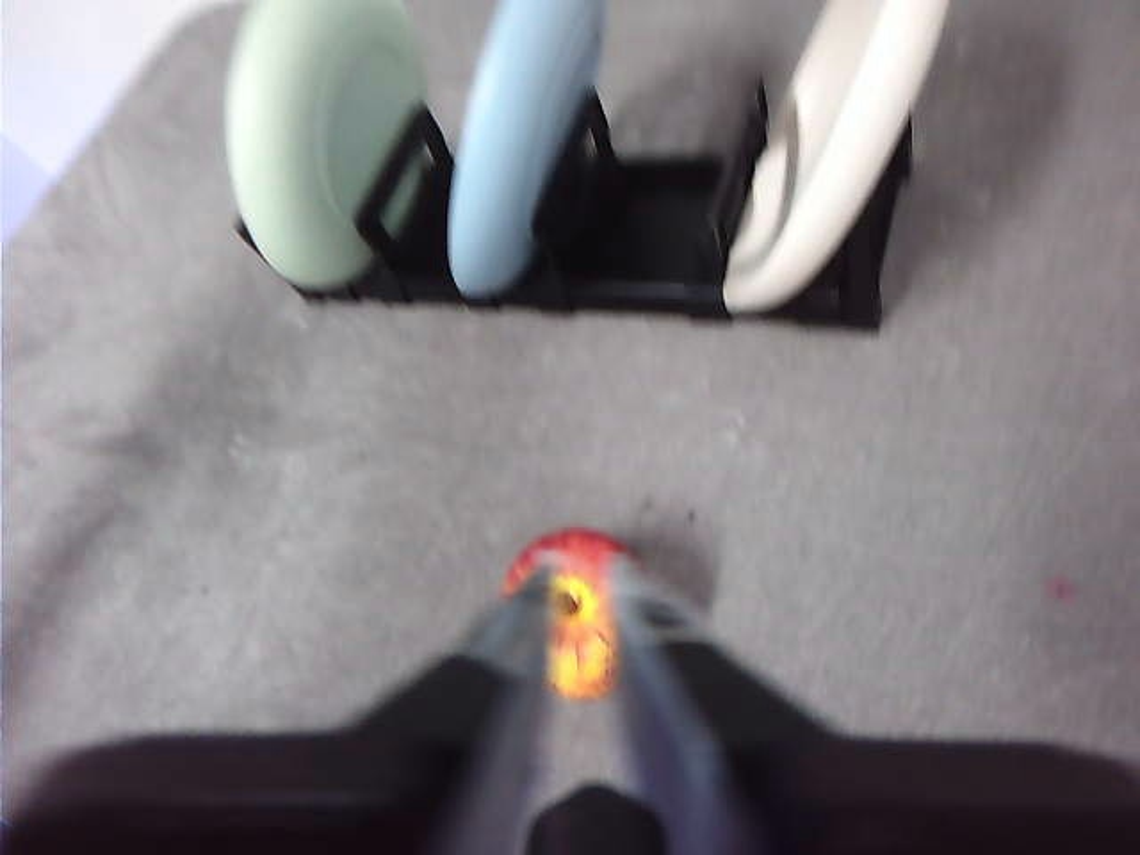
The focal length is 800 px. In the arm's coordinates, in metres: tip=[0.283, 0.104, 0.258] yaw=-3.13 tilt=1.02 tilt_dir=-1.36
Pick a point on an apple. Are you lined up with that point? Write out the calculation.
Apple: at (567, 558)
Going straight down, the gripper lands at: (766, 827)
Offset right in the picture ≈ -0.063 m
Offset up in the picture ≈ 0.096 m
Picture right, in the arm's axes = (cos(yaw), sin(yaw)) = (cos(-3.13), sin(-3.13)) = (-1.000, -0.012)
Picture up, in the arm's axes = (-sin(yaw), cos(yaw)) = (0.012, -1.000)
Move = offset right * picture right + offset up * picture up = -0.063 * (-1.000, -0.012) + 0.096 * (0.012, -1.000) = (0.064, -0.095) m
Target = tip + move = (0.283, 0.104) + (0.064, -0.095) = (0.347, 0.009) m
Length of the move = sqrt(0.064^2 + (-0.095)^2) = 0.115 m
Lined up (within 0.02 m)? 0.115 >= 0.02, so no
